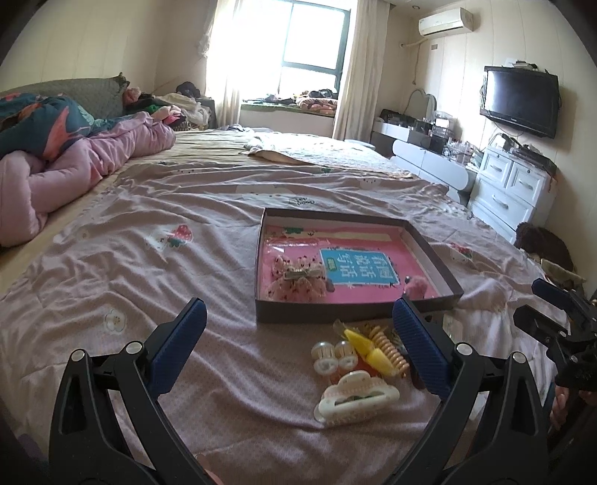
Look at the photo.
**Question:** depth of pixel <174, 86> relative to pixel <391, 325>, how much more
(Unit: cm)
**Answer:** 183.9 centimetres

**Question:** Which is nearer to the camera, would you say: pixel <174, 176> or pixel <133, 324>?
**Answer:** Pixel <133, 324>

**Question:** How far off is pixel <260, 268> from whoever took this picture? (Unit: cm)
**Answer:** 30.6 centimetres

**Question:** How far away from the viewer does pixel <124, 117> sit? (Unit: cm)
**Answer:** 74.9 centimetres

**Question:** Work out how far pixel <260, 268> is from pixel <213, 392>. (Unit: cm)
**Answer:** 17.8 centimetres

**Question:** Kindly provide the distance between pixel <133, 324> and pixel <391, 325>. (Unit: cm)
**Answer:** 31.1 centimetres

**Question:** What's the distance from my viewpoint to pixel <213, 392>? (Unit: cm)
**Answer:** 15.5 centimetres

